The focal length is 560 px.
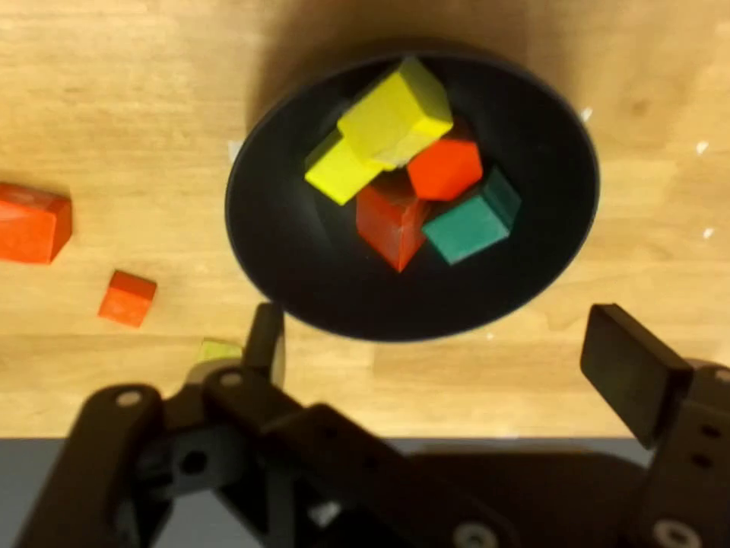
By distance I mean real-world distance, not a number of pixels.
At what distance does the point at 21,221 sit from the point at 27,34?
96mm

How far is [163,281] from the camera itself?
0.368 meters

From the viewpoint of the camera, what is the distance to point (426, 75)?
262mm

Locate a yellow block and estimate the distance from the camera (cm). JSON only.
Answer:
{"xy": [383, 125], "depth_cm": 25.5}

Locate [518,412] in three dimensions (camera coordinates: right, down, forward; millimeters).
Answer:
(135, 122, 498)

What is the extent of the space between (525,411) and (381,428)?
5.05 inches

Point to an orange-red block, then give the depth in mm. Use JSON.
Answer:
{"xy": [447, 169], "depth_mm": 280}

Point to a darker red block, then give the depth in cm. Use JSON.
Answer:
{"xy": [389, 220], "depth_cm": 29.8}

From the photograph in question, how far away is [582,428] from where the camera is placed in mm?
521

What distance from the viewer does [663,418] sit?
0.128 m

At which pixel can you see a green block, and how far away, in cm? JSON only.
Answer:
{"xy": [468, 226], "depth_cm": 29.1}

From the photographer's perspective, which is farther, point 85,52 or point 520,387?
point 520,387

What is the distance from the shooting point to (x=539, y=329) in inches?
16.50

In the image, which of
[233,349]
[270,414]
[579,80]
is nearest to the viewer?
[270,414]

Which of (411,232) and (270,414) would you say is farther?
(411,232)

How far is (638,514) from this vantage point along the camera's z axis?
7.4 centimetres

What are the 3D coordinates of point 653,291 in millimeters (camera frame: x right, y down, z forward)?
(199, 12, 396)

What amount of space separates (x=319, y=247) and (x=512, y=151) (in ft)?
0.389

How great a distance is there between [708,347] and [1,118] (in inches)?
19.74

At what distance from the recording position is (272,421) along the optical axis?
0.313 feet

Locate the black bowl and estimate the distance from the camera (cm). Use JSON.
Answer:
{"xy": [306, 258], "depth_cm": 31.9}

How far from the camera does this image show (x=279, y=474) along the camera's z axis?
9.2 cm
